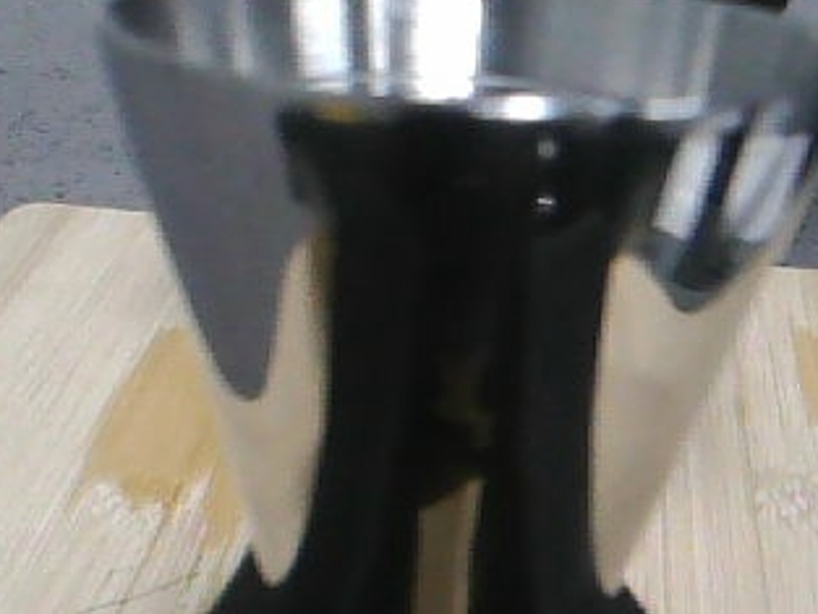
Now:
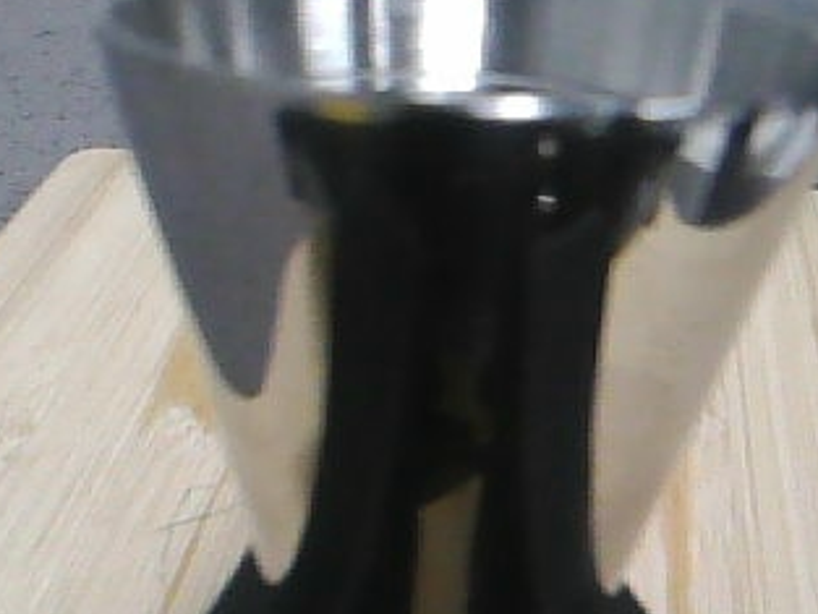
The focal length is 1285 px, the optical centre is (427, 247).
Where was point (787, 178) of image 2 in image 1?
moved
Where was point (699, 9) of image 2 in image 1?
moved
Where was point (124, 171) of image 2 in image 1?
[68, 225]
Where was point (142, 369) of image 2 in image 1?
[72, 441]
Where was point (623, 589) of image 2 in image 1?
on the gripper
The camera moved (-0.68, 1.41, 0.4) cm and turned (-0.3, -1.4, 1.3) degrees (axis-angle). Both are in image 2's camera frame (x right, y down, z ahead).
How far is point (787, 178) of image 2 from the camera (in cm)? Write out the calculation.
Same point in image 1: it moved, so can't triangulate
Depth by eye ≈ 8.3 cm
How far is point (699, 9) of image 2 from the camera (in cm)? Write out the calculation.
Same point in image 1: it moved, so can't triangulate
Depth by eye ≈ 10.5 cm
